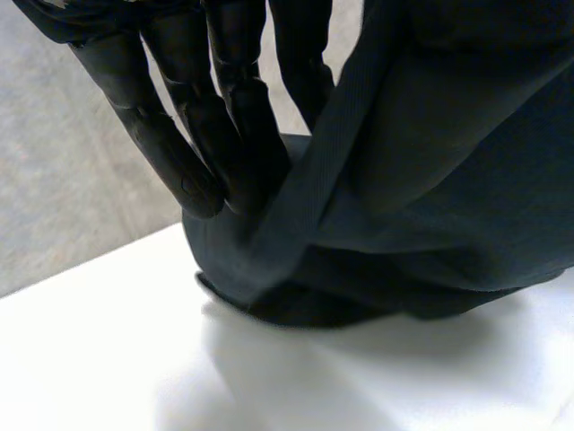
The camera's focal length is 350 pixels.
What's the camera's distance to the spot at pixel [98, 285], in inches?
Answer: roughly 16.8 inches
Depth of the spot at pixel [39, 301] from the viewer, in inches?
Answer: roughly 16.7 inches
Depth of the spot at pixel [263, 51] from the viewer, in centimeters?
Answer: roughly 63.0 centimeters
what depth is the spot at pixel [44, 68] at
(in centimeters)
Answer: roughly 46.8 centimeters
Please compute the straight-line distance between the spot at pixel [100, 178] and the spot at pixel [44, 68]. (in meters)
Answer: roughly 0.158 meters
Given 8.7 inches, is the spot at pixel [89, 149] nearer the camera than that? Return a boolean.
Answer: false
